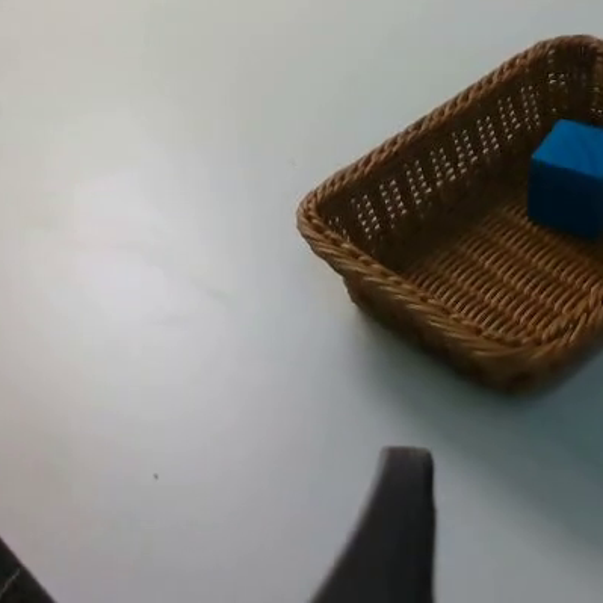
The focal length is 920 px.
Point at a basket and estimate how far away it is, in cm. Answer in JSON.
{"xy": [423, 228], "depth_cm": 63.4}
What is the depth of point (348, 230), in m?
0.591
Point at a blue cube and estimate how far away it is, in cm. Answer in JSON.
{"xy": [579, 165], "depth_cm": 58.7}
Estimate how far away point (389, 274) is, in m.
0.520
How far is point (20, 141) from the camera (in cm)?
74.7
